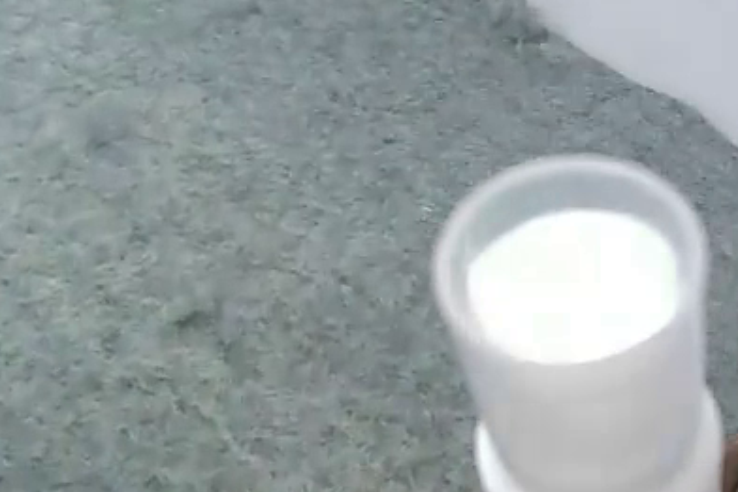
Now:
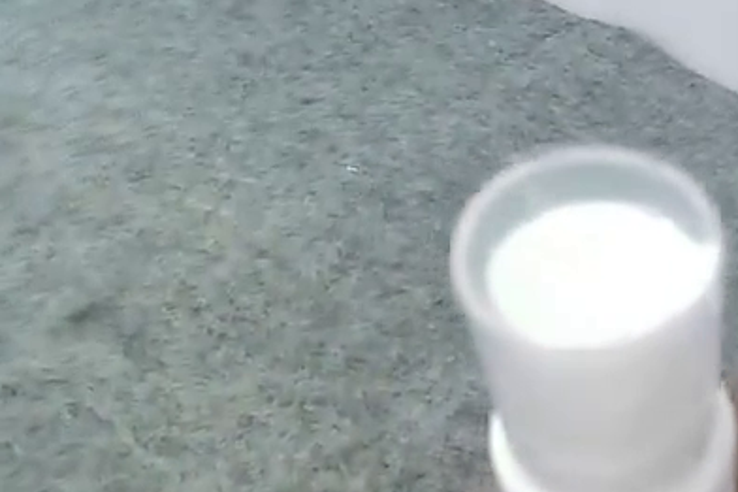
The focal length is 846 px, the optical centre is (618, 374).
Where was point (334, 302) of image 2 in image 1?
[407, 330]
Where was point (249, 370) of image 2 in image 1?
[332, 385]
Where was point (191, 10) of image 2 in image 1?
[287, 43]
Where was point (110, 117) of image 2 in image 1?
[214, 140]
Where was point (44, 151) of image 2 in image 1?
[155, 167]
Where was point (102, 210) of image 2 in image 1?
[207, 227]
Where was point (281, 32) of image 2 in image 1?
[368, 74]
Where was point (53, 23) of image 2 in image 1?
[162, 45]
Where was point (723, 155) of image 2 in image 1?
out of view
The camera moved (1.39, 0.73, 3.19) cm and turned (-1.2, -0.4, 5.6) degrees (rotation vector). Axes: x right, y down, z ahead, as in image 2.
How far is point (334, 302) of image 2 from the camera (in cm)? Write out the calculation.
Match in image 1: (407, 330)
Lens distortion: small
With the camera's turn undone = (407, 330) rotated by (1.2, 0.4, -5.6) degrees = (409, 333)
Shift in x = 409 - 334 = 75 px
Pixels from centre = 409 - 618 = -209 px
Depth = (focal length × move right - pixels from centre × move ahead) / shift = (846 × 1.39 - (-209) × 3.19) / 75 = (1175.94 - (-666.71)) / 75 = 1842.65 / 75 = 24.6 cm
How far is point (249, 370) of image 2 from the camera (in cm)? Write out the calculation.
Match in image 1: (332, 385)
Lens distortion: small
With the camera's turn undone = (332, 385) rotated by (1.2, 0.4, -5.6) degrees = (340, 395)
Shift in x = 340 - 249 = 91 px
Pixels from centre = 340 - 618 = -278 px
Depth = (focal length × move right - pixels from centre × move ahead) / shift = (846 × 1.39 - (-278) × 3.19) / 91 = (1175.94 - (-886.82)) / 91 = 2062.76 / 91 = 22.7 cm
